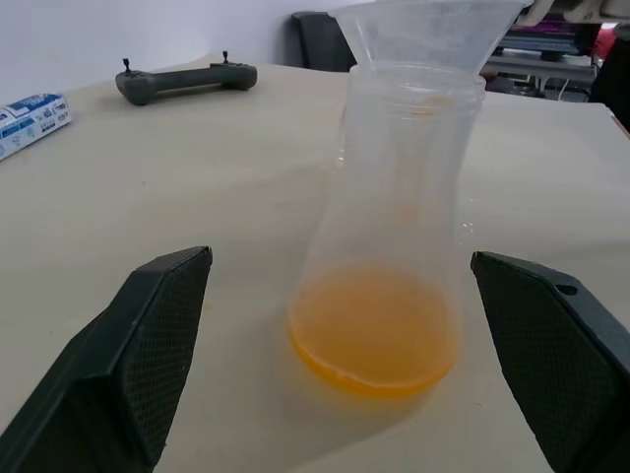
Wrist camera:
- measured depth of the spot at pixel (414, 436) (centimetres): 15.7
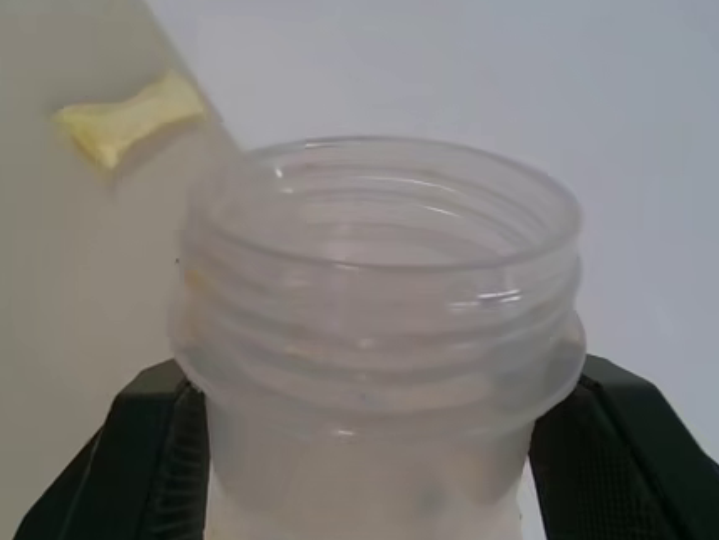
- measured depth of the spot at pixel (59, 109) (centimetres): 41.7
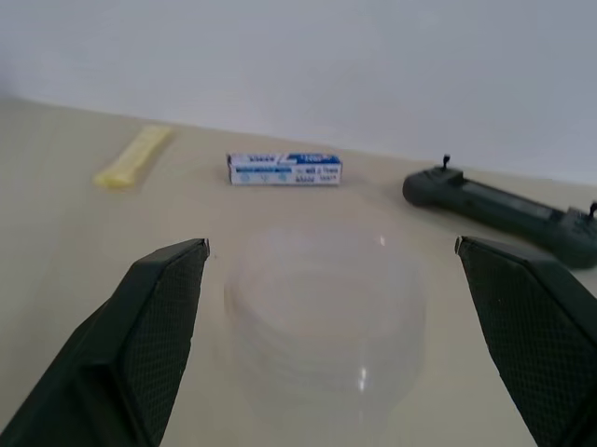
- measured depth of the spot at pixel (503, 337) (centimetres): 7.8
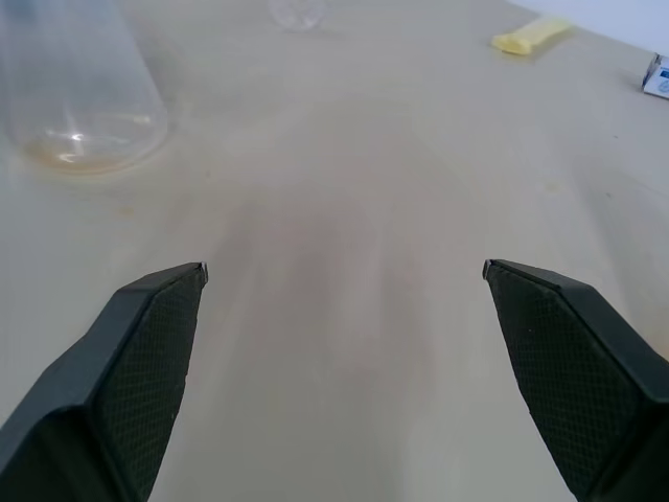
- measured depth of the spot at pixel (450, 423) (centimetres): 14.7
